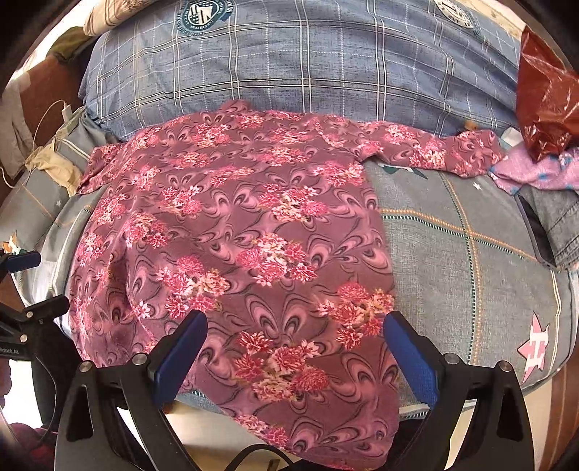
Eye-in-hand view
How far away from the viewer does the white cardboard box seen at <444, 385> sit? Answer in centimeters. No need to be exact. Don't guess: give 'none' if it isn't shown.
none
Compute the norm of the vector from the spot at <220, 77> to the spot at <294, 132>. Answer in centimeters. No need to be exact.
23
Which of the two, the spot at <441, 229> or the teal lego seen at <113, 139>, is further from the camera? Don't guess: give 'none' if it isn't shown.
none
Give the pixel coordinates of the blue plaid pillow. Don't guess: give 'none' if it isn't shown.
<308, 61>
